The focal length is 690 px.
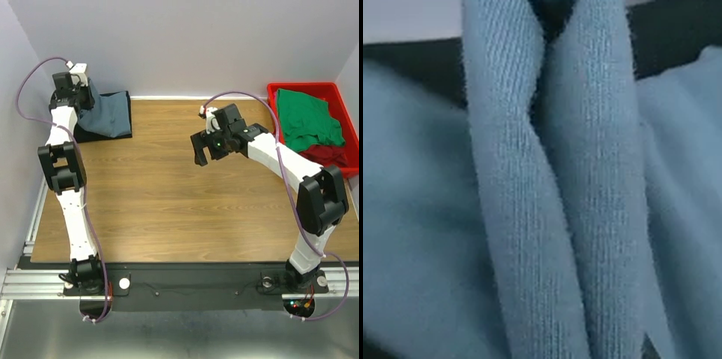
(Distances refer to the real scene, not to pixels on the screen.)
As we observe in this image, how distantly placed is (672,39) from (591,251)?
16.2 centimetres

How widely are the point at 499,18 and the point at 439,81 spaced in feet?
0.461

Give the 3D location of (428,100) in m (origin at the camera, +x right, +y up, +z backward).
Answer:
(-0.035, 0.024, -0.223)

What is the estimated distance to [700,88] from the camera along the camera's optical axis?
229mm

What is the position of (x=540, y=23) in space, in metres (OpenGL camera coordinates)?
(0.000, 0.022, -0.101)

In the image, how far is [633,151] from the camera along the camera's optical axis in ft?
0.305

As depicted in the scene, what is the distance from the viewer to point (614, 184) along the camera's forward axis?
0.090 metres

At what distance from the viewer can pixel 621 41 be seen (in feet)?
0.311

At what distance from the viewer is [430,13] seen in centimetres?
23.5

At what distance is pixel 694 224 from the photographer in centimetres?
20.8

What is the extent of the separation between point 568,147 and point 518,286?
0.019 m

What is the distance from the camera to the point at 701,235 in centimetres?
20.7

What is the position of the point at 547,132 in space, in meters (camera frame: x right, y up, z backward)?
(0.001, 0.006, -0.093)

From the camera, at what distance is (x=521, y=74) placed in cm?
9.4

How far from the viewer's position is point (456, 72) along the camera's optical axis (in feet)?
0.768
